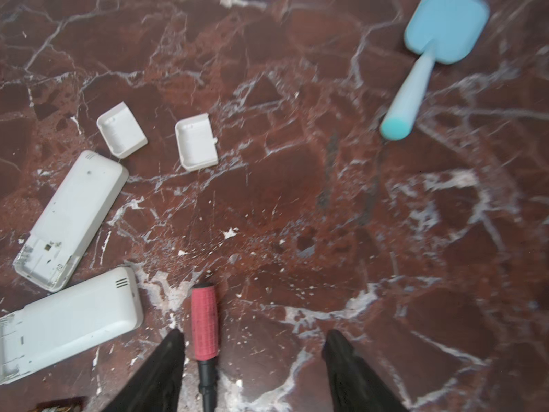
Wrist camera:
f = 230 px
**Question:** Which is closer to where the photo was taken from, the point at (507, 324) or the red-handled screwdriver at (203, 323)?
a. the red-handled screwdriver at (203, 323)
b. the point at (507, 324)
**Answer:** a

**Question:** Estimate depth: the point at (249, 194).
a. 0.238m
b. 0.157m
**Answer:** a

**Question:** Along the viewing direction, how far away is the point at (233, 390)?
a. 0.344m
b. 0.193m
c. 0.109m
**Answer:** b

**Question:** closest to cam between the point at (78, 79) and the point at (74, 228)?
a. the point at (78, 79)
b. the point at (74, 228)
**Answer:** b

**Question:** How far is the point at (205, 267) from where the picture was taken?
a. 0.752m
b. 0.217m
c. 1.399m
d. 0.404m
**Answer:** b

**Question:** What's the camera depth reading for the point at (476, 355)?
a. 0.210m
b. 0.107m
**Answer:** a

